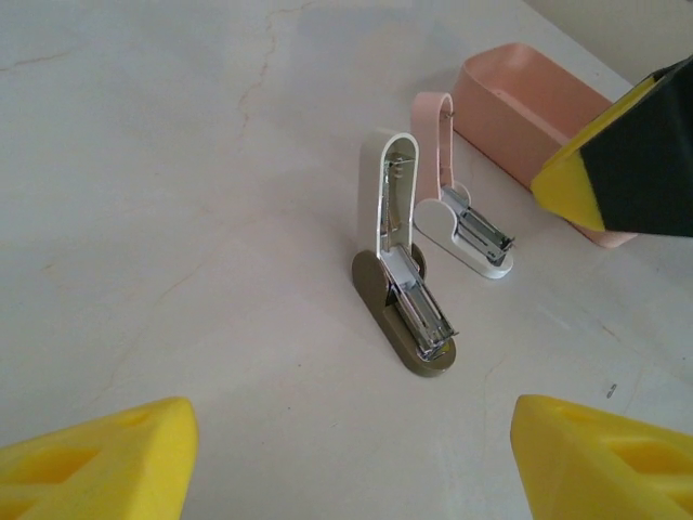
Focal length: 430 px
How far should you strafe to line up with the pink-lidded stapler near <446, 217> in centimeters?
Right: 5 centimetres.
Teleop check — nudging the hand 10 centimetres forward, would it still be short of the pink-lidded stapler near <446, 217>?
Yes.
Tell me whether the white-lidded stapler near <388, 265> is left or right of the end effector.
Right.
